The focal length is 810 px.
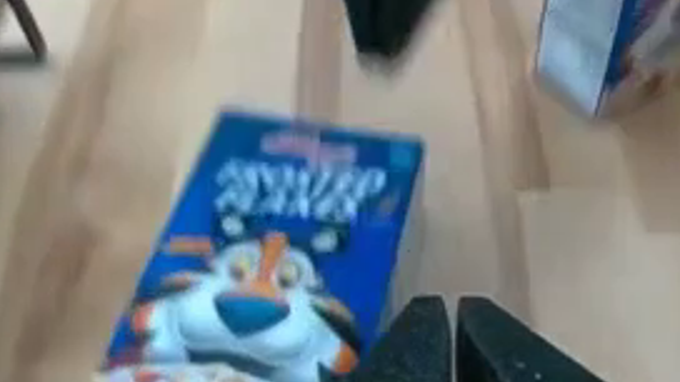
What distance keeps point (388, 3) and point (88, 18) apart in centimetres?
21.3

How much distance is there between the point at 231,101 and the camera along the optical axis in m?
0.341

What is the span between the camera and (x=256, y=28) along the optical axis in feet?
1.208

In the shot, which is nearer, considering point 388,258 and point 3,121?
point 388,258

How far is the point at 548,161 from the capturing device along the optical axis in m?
0.310

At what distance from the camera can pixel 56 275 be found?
0.961ft

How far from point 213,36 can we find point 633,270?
0.676ft

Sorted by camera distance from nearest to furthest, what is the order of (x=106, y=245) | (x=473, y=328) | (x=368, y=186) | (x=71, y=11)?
(x=473, y=328)
(x=368, y=186)
(x=106, y=245)
(x=71, y=11)

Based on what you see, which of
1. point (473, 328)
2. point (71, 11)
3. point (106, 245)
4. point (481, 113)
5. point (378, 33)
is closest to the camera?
point (473, 328)

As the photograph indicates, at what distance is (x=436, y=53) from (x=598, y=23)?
82 millimetres

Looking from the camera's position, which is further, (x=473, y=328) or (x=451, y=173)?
(x=451, y=173)

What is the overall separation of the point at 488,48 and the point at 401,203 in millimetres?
128

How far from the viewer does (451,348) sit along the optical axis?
8.9 centimetres

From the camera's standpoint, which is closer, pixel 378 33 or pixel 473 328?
pixel 473 328

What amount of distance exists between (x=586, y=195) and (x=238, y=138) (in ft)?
0.425

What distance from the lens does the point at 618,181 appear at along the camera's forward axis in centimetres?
30.2

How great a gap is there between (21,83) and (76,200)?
0.075 meters

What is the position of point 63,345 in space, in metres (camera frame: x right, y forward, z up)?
(-0.092, 0.275, -0.052)

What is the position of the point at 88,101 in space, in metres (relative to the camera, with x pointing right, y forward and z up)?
(-0.105, 0.346, 0.038)

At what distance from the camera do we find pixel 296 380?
216 millimetres

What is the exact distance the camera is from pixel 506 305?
273mm

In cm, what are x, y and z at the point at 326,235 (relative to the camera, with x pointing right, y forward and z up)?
(-0.4, 24.5, -1.4)

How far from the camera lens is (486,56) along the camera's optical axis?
1.140ft
